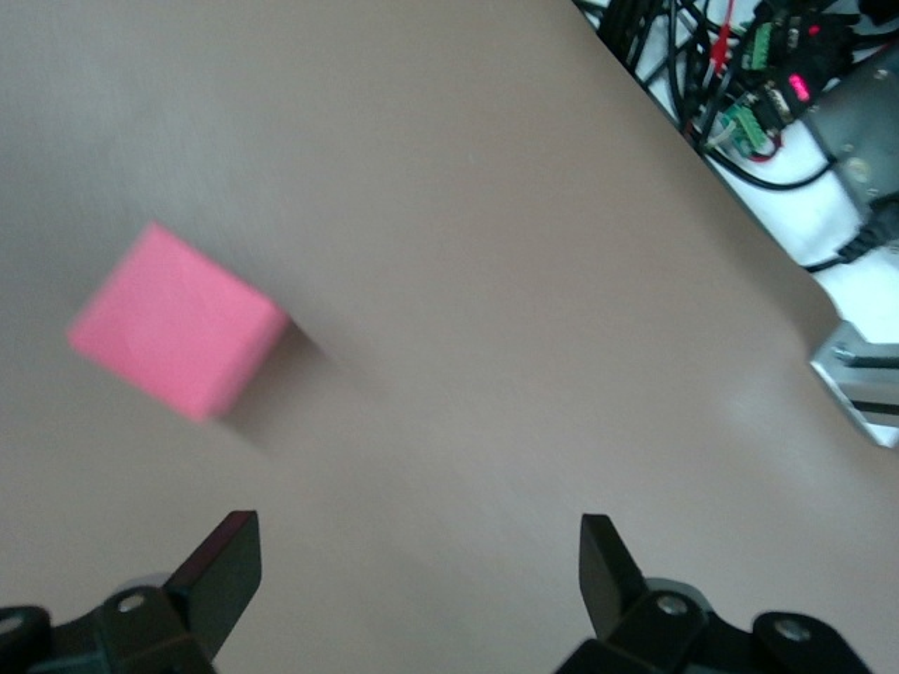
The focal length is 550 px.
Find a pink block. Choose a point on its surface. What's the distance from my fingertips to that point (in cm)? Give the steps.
Where the fingertips would meet: at (419, 548), depth: about 16.4 cm
Pink block: at (173, 322), depth: about 22.6 cm
Forward = object depth - fingertip depth = 22.6 - 16.4 = 6.2 cm
Right of the fingertips: about -10.6 cm
Down from the fingertips: about -7.1 cm
Straight-line distance = sqrt(forward^2 + right^2 + down^2) = sqrt(6.2^2 + (-10.6)^2 + (-7.1)^2) = 14.2 cm
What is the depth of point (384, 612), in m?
0.30
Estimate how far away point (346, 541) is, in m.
0.29
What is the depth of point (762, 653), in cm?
9.3
